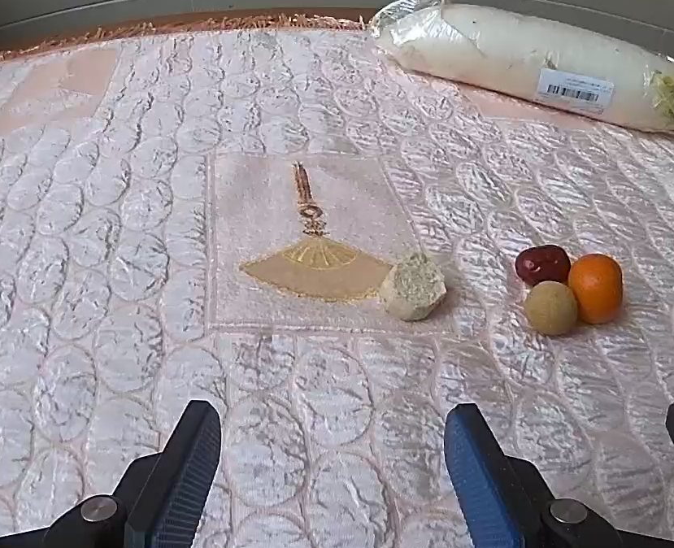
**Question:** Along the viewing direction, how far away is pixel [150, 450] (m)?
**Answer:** 0.168 m.

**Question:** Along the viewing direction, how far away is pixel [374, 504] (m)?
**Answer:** 0.161 m.

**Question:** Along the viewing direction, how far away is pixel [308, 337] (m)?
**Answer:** 0.209 m.

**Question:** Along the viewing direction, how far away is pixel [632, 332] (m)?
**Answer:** 0.218 m.

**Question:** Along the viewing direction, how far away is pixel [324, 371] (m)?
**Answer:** 0.198 m.

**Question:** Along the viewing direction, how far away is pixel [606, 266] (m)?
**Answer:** 0.208 m.

